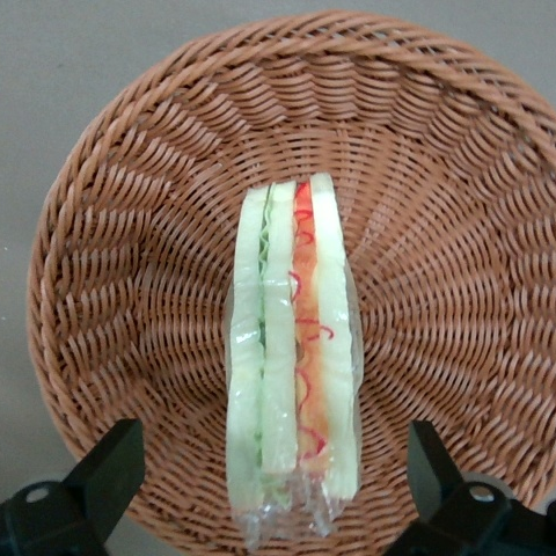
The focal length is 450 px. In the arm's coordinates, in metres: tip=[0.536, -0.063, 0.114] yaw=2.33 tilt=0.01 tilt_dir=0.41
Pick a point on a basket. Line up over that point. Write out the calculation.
Basket: pixel (496, 290)
Where the gripper would land: (279, 427)
Offset right in the picture ≈ 0.118 m
Offset up in the picture ≈ 0.030 m
Picture right, in the arm's axes = (cos(yaw), sin(yaw)) = (cos(2.33), sin(2.33)) = (-0.688, 0.725)
Picture up, in the arm's axes = (-sin(yaw), cos(yaw)) = (-0.725, -0.688)
Move = offset right × picture right + offset up × picture up = 0.118 × (-0.688, 0.725) + 0.030 × (-0.725, -0.688) = (-0.103, 0.065) m
New position = tip + move = (0.536, -0.063) + (-0.103, 0.065) = (0.433, 0.002) m
Distance to move = √((-0.103)² + 0.065²) = 0.122 m
Lined up before moving (within 0.02 m)? 0.122 ≥ 0.02, so no
